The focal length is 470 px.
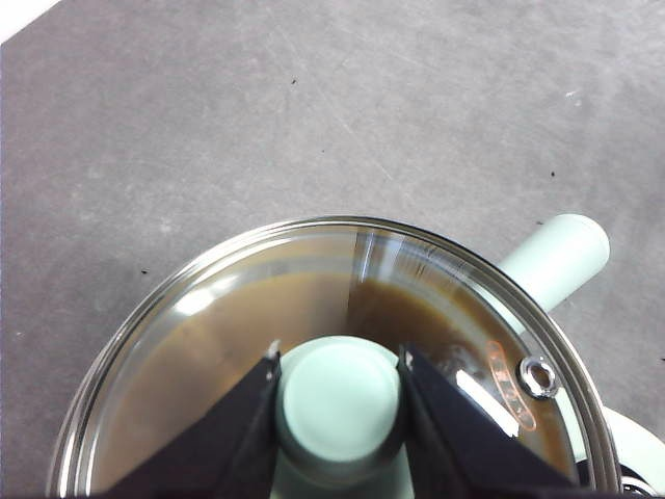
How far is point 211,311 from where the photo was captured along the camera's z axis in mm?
154

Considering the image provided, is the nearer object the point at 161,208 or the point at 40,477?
the point at 40,477

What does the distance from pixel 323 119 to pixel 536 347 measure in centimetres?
31.2

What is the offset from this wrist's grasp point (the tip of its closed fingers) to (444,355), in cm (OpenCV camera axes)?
(3.2, 0.3, 2.5)

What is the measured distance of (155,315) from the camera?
0.485 feet

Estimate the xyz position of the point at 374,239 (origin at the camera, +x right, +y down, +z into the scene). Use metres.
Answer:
(0.012, -0.004, 0.171)

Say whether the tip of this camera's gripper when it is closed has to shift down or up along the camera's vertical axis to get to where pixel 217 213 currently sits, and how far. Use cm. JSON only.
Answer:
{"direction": "up", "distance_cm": 5.8}

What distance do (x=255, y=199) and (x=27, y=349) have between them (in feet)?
0.60

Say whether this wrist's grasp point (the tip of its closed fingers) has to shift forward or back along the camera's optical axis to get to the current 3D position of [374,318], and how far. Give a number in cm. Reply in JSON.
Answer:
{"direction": "forward", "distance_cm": 3.9}

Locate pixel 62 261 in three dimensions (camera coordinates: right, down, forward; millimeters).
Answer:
(-198, 8, 338)

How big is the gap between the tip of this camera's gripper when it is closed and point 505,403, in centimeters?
5.4

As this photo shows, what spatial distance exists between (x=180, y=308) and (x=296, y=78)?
1.115 ft

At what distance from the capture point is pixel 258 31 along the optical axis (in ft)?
1.56

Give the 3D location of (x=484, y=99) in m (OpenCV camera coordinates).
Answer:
(0.130, -0.136, 0.428)

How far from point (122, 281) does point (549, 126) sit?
0.37 m

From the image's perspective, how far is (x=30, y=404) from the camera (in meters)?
0.29

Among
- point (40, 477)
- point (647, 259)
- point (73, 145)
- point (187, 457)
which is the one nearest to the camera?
point (187, 457)

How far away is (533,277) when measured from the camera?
0.20m

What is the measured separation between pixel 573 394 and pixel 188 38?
466 mm

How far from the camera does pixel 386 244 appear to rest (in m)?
0.17

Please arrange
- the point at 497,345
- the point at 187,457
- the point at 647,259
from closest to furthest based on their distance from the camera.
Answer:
the point at 187,457, the point at 497,345, the point at 647,259

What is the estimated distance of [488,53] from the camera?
0.46m

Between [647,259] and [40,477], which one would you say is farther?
[647,259]

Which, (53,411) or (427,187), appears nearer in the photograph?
(53,411)

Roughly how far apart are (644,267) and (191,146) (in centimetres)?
36.0

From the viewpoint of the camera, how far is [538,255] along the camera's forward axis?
0.685ft

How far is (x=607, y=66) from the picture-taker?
451mm
